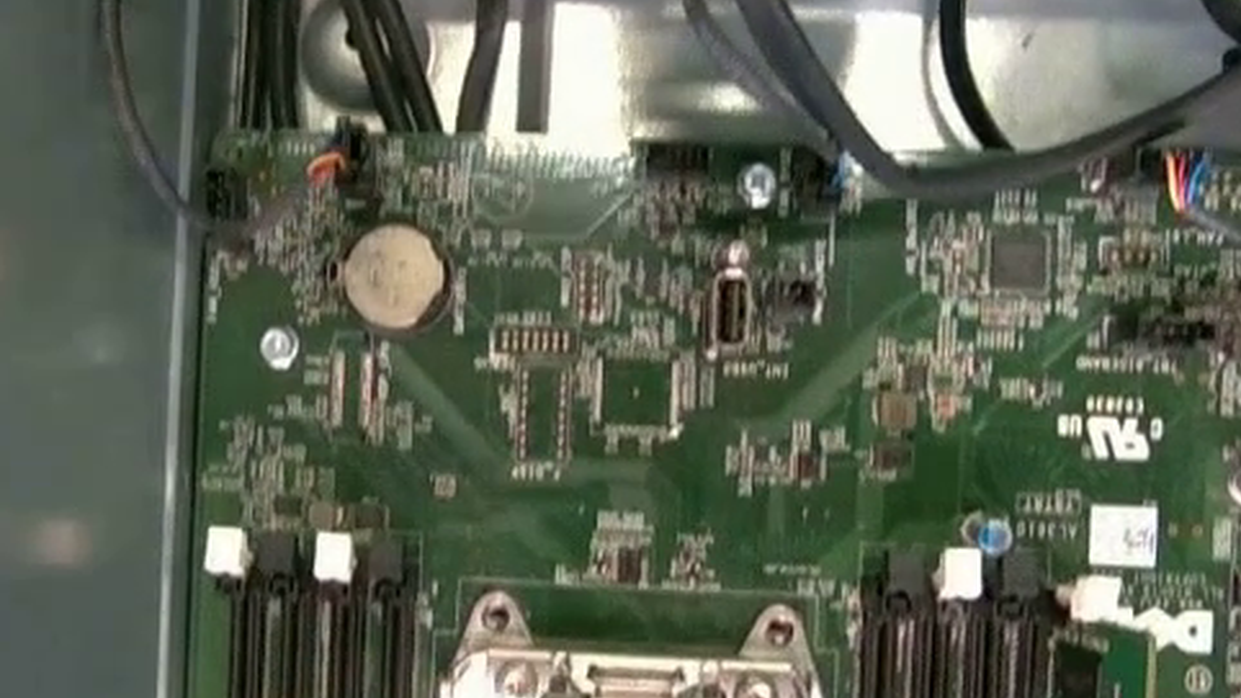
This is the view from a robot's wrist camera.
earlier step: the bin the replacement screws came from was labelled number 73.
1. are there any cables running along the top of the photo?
yes, several dark cables run across the top.
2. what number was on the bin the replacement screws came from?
the bin was labelled number 73.
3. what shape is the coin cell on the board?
it's a flat round disc.
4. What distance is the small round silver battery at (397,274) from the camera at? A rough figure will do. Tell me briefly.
200 mm.
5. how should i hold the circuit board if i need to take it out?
by the edges, while grounded
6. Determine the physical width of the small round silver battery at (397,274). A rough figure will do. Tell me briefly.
Probably around 21 mm.
